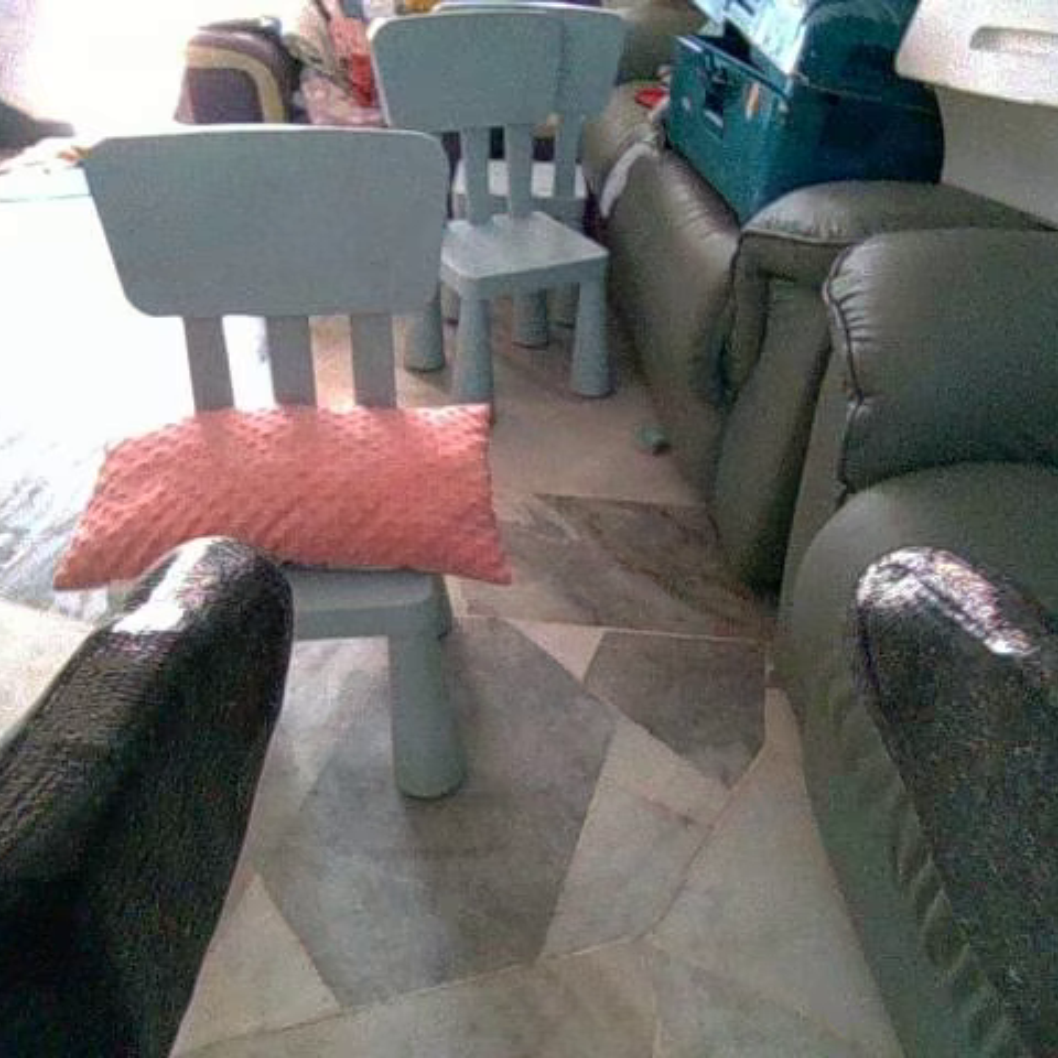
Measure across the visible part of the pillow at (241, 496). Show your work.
True size ≈ 40.5 cm
Endpoints: (90, 498), (489, 494)
Size in the image = sqrt((489 - 90)^2 + (498 - 494)^2) = 399 px
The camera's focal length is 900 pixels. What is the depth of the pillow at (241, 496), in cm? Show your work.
Distance = focal length * true size / size in the image = 900 * 40.5 / 399 = 91.4 cm
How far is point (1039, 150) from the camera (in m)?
0.897
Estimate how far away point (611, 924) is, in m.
0.928
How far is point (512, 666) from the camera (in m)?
1.215
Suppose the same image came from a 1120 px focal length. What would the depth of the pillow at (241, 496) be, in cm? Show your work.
Distance = focal length * true size / size in the image = 1120 * 40.5 / 399 = 113.7 cm
